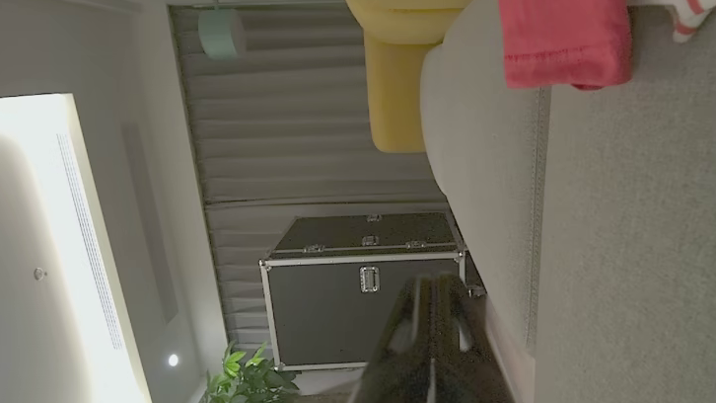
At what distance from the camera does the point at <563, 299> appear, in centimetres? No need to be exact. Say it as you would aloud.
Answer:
thirty-one centimetres
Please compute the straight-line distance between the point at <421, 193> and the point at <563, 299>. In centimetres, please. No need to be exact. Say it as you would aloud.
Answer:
three hundred fifty centimetres
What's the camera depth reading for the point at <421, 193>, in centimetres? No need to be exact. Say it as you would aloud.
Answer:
three hundred seventy-eight centimetres
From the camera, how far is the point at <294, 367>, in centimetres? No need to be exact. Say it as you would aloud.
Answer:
two hundred ninety-six centimetres
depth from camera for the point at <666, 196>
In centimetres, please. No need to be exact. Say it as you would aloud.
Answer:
eighteen centimetres
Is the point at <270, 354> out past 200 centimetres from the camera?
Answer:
yep
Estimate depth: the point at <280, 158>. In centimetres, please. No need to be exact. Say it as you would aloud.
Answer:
three hundred eighty-three centimetres
